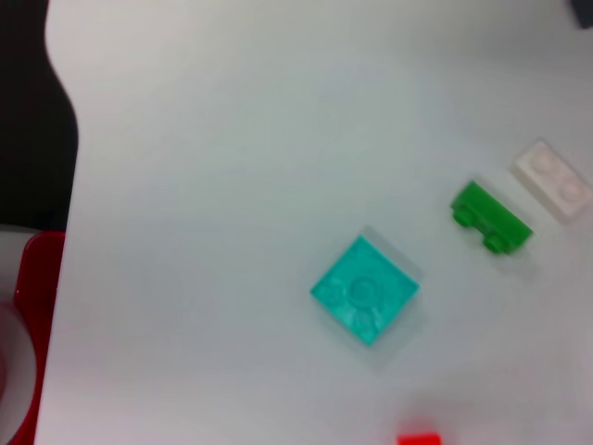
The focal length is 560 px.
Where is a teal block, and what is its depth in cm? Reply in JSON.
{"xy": [365, 289], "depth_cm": 22.6}
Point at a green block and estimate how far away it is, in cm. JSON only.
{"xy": [474, 206], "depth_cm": 22.8}
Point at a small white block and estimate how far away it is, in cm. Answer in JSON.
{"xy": [552, 181], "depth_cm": 23.8}
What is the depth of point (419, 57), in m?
0.259
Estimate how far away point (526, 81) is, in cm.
25.4
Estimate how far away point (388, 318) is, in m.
0.223
